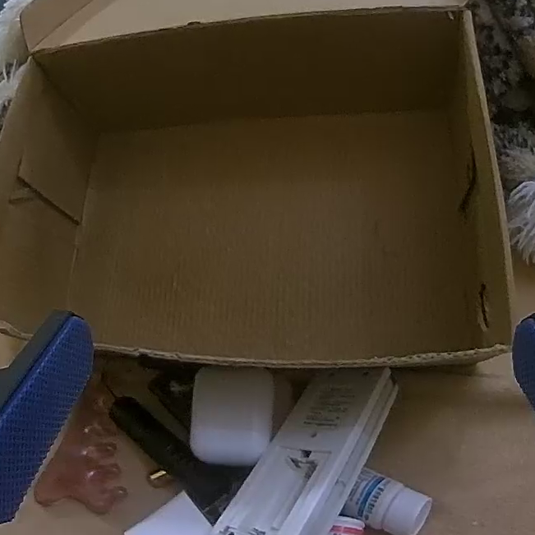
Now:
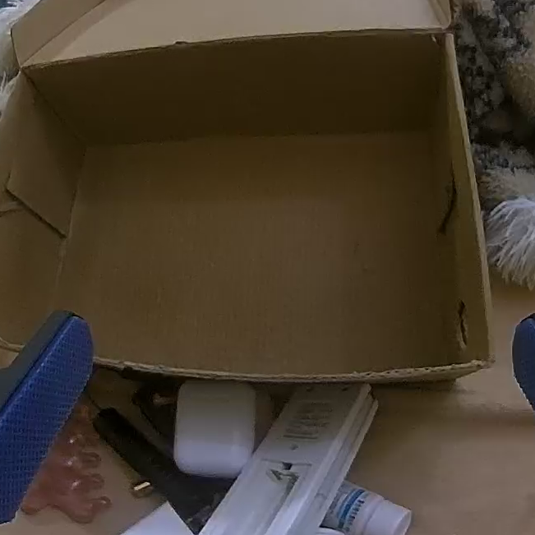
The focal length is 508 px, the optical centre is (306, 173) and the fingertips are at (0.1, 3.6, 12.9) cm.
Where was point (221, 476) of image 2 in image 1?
[239, 465]
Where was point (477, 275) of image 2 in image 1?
[499, 256]
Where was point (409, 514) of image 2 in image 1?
[430, 501]
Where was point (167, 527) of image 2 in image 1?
[183, 517]
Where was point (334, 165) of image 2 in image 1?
[351, 146]
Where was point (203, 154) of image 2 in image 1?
[217, 138]
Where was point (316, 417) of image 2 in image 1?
[337, 403]
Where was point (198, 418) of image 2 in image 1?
[215, 406]
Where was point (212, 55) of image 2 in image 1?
[225, 36]
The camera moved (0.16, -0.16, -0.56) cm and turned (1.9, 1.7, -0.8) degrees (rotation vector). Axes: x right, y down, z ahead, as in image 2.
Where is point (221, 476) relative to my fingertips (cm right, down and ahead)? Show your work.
Match in image 1: (239, 465)
Lens distortion: too large to triangulate
Depth by eye ≈ 22.0 cm
Right of the camera ≈ -4.3 cm
Down from the camera ≈ 15.3 cm
Offset = (right, down, depth) - fingertips = (-4.3, 15.3, 22.0) - (0.1, 3.6, 12.9) = (-4.4, 11.7, 9.1) cm
Between the fingers? no
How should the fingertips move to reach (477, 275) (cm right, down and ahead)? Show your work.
Match in image 1: (499, 256)
Lens distortion: too large to triangulate
Depth by eye ≈ 21.1 cm
Right of the camera ≈ 7.5 cm
Down from the camera ≈ 4.5 cm
Offset = (right, down, depth) - fingertips = (7.5, 4.5, 21.1) - (0.1, 3.6, 12.9) = (7.4, 0.9, 8.2) cm
Between the fingers? no
